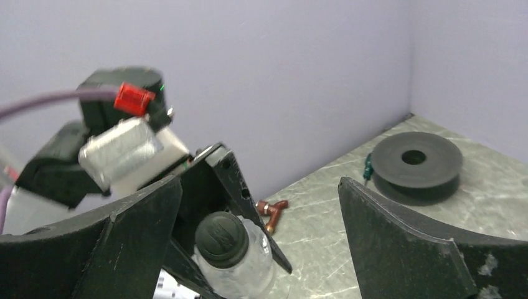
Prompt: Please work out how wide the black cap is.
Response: It's about 2.8 cm across.

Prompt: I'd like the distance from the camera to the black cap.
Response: About 15.6 cm from the camera.

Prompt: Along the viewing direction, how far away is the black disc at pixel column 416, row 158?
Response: It's 66.9 cm away.

